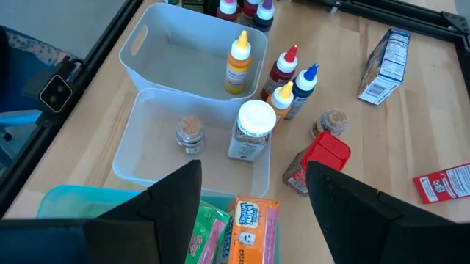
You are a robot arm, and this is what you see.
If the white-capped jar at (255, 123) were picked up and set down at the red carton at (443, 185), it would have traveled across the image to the right.
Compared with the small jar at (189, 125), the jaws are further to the right in the image.
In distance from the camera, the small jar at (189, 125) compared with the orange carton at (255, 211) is farther.
